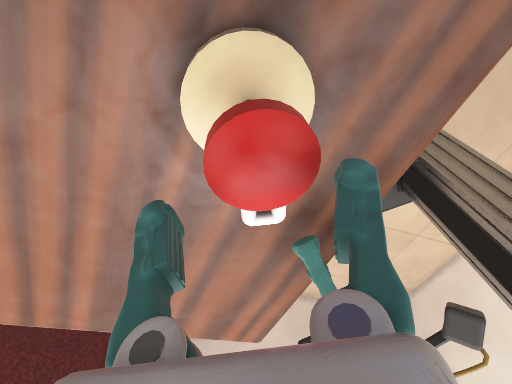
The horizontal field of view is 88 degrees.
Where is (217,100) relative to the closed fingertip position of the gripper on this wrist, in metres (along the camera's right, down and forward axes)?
(-0.023, -0.059, 0.040)

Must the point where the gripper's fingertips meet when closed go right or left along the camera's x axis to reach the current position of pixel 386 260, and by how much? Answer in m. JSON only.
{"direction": "right", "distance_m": 0.036}

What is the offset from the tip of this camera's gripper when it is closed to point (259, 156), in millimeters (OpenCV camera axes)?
(2, -17, -15)

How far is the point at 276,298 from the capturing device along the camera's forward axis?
14.29 inches

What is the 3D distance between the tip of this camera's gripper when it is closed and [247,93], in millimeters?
75

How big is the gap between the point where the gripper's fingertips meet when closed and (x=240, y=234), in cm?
16.3

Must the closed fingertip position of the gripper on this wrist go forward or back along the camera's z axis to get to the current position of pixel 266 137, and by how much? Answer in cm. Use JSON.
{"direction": "back", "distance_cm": 2.0}

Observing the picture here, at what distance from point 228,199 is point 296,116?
1.87 inches

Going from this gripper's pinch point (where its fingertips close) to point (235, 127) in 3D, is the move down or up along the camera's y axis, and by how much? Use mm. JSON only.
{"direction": "up", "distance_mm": 28}

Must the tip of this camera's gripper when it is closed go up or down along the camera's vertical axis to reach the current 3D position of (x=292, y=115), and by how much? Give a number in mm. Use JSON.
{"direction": "up", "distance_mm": 33}

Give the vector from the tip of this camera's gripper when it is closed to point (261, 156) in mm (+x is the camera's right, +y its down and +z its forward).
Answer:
(3, -17, -15)

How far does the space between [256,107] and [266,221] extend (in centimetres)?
6.1

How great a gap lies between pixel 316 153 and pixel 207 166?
47mm

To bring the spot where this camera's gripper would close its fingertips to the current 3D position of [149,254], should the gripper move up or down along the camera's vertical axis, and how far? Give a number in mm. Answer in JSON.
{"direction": "down", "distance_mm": 20}

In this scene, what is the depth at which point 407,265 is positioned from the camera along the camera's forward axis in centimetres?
166.4

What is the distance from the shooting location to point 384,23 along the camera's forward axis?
0.571 feet

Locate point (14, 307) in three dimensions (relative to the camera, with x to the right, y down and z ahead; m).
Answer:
(-0.286, 0.137, 0.314)

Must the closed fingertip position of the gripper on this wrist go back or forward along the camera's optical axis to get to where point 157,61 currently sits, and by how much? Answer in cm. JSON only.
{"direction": "forward", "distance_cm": 5.1}

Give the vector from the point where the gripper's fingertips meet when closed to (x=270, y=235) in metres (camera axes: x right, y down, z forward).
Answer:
(0.017, 0.044, 0.162)

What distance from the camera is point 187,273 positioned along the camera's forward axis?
31.0 centimetres
